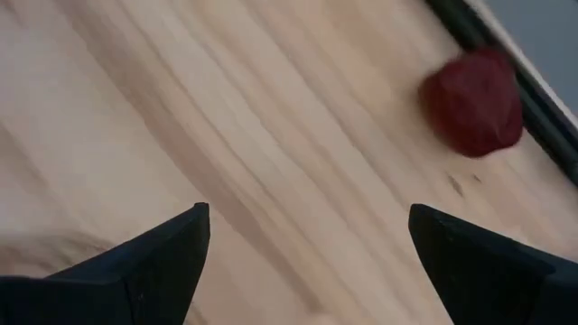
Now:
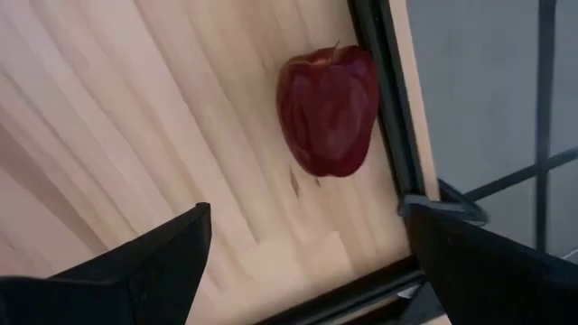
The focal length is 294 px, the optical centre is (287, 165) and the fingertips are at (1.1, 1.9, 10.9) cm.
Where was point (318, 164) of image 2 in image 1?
[481, 137]
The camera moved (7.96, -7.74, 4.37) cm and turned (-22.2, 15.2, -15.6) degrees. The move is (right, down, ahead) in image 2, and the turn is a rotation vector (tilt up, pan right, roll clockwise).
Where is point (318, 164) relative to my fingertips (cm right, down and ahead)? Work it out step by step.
Match in image 1: (481, 137)
Lens distortion: small
With the camera's turn undone = (481, 137) rotated by (22.2, -15.2, 15.6) degrees = (409, 68)
Shift in y = 68 - 164 = -96 px
Pixels from centre = 68 - 165 = -97 px
Depth = (focal length * move down - pixels from centre * move ahead) / shift = (294 * (-7.74) - (-97) * 4.37) / (-96) = (-2275.56 - (-423.89)) / (-96) = -1851.67 / (-96) = 19.3 cm
Right of the camera = (x - centre x) * depth / focal length = (318 - 287) * 19.3 / 294 = 2.0 cm
Down from the camera = (y - centre y) * depth / focal length = (164 - 165) * 19.3 / 294 = -0.1 cm
Offset = (right, down, depth) - fingertips = (2.0, -0.1, 19.3) - (1.1, 1.9, 10.9) = (0.9, -2.0, 8.4) cm
Between the fingers? no
